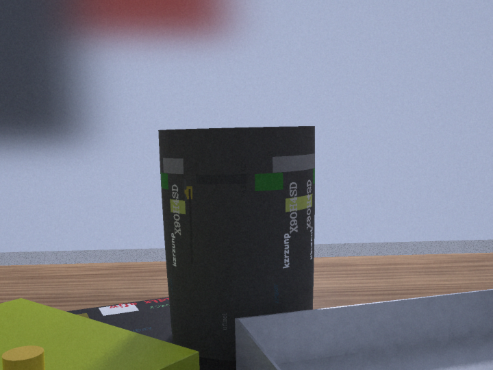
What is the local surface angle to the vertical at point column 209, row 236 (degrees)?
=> 2°.
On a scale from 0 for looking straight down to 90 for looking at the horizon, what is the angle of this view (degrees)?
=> 85°.
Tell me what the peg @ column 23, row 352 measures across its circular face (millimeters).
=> 18 mm.
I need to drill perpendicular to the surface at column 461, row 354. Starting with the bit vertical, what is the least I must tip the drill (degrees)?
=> 0°.
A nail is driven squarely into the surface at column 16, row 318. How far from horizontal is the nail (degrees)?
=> 90°.
